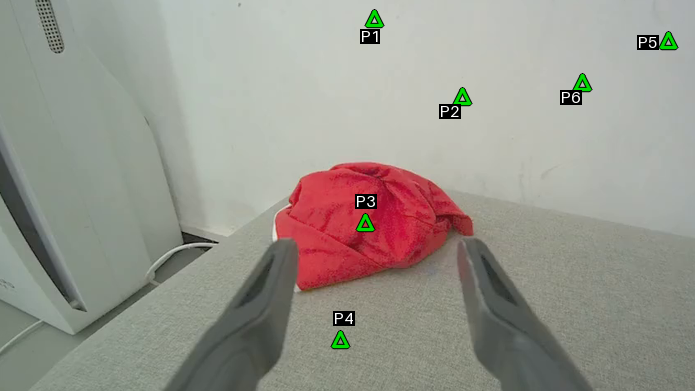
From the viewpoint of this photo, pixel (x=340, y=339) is 29.3 centimetres away.
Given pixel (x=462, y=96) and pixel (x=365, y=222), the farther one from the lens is pixel (x=462, y=96).
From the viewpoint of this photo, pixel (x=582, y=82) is 53.8 centimetres away.
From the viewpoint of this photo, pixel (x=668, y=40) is 46.8 centimetres away.
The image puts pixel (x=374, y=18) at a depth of 65.3 centimetres.
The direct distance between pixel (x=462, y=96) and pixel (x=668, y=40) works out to 27.9 centimetres.
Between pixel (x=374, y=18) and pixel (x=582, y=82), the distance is 33.0 centimetres.
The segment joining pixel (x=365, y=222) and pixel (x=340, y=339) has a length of 10.0 centimetres.
